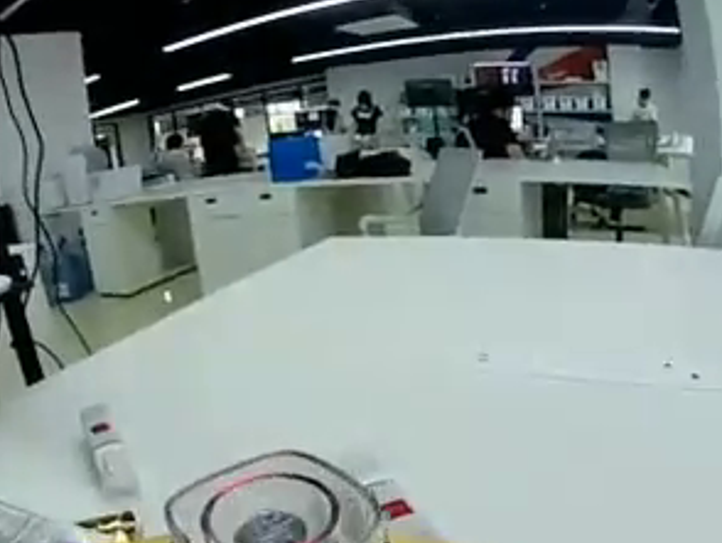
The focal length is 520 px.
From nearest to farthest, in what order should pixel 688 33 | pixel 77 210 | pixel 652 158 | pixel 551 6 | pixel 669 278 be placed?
pixel 669 278
pixel 688 33
pixel 652 158
pixel 77 210
pixel 551 6

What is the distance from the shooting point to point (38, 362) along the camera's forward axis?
0.720m

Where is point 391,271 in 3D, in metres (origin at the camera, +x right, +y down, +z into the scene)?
(0.053, 0.000, 0.896)

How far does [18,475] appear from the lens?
35.5 cm

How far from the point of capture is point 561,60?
536.6cm

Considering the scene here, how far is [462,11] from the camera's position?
5393 mm

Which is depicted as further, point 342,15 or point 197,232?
point 342,15

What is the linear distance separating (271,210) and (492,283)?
2.131m

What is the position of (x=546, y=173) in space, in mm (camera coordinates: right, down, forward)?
(923, -491, 2429)

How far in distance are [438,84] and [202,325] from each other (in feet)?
17.549

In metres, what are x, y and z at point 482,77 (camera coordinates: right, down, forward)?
(1.271, -1.964, 4.924)

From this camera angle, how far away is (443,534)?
0.291 meters

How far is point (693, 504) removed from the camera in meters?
0.274

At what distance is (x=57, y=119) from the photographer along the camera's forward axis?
400.1cm

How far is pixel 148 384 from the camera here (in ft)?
1.735

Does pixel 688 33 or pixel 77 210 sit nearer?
pixel 688 33

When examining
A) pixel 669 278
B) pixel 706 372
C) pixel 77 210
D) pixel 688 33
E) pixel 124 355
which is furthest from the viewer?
pixel 77 210

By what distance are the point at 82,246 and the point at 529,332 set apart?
149.31 inches

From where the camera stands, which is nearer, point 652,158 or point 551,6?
point 652,158

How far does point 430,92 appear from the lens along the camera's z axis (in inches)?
217.21

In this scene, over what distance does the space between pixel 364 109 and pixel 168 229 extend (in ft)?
9.154

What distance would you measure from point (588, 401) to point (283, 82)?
5.783 metres

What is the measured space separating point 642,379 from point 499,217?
6.286 feet
